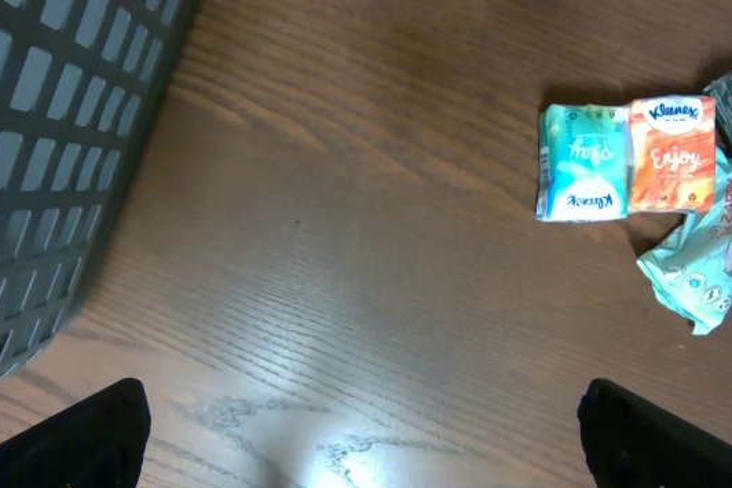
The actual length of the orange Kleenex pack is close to 7.3 cm.
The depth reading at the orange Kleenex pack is 28.0 cm.
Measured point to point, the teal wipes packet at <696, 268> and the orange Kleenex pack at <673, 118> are 9.7 cm apart.
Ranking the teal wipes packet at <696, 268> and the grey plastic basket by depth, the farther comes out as the teal wipes packet.
